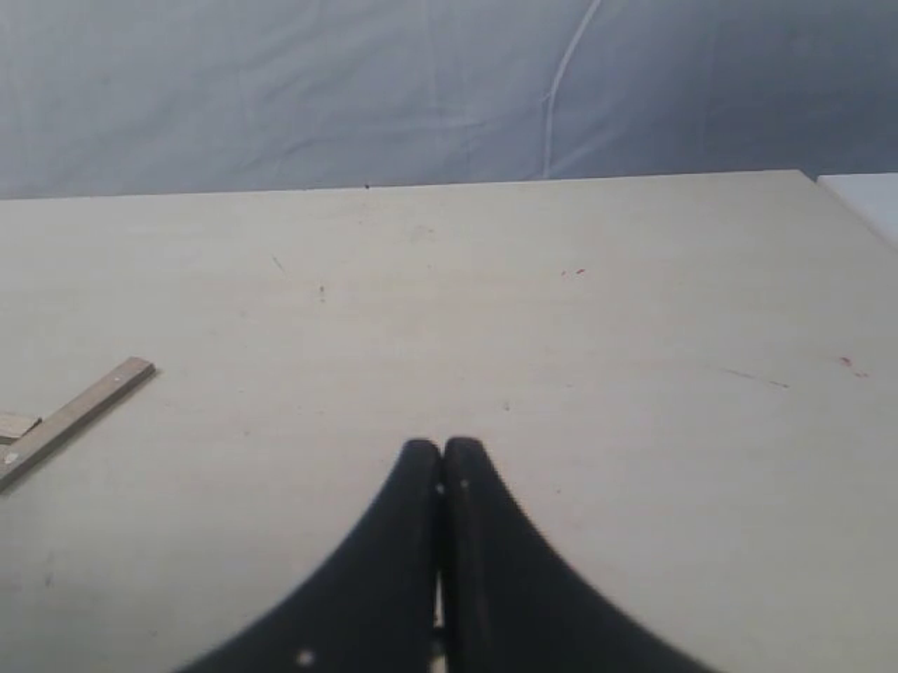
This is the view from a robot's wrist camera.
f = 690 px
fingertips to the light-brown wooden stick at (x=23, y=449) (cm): 34.0
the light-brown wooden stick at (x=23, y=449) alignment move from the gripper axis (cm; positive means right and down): (-22.2, 12.8)
